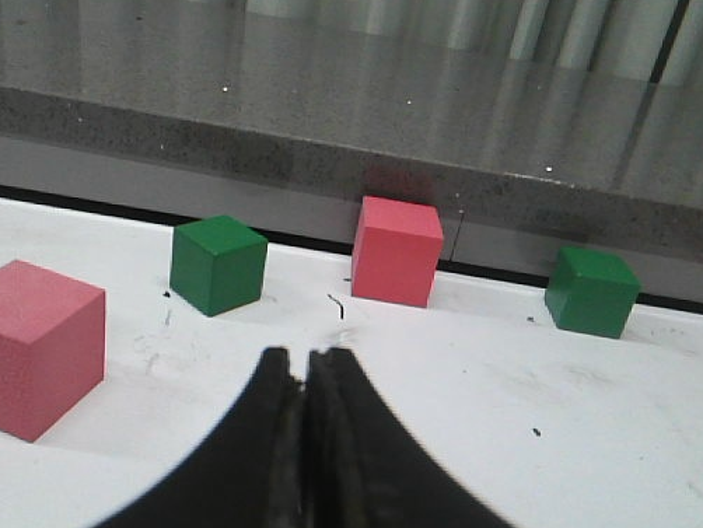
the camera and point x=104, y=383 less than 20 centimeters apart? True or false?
False.

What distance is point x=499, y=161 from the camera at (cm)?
Approximately 58.3 centimeters.

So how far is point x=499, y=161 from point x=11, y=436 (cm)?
Approximately 41.8 centimeters.

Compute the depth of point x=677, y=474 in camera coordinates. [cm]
Approximately 41.8 centimeters.

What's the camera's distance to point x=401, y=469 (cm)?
Approximately 8.1 centimeters.

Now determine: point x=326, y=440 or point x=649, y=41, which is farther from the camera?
Point x=649, y=41.

